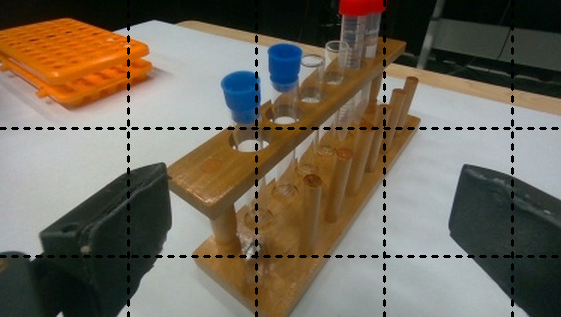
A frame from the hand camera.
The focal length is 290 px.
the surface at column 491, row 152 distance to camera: 26.9 cm
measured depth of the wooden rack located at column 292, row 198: 21.0 cm
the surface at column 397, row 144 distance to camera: 25.6 cm
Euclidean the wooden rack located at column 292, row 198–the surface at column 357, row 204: 4.7 cm
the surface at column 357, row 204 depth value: 20.4 cm
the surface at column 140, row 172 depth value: 7.6 cm
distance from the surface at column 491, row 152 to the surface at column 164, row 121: 33.3 cm
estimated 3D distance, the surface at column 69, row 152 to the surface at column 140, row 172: 26.7 cm
